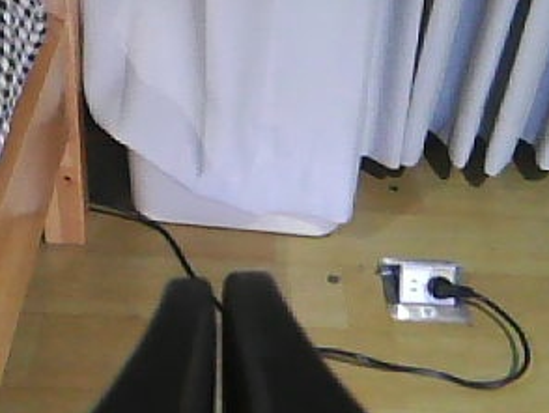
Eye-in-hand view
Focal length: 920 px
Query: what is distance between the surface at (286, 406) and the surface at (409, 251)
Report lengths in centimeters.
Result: roughly 144.2 cm
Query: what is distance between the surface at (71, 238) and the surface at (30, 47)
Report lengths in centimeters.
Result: roughly 46.6 cm
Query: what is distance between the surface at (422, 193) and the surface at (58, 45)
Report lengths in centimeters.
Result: roughly 73.9 cm
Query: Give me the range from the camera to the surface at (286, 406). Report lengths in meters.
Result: roughly 0.088 m
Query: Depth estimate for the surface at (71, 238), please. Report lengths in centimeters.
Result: roughly 144.1 cm
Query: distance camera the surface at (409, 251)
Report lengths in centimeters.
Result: roughly 151.3 cm
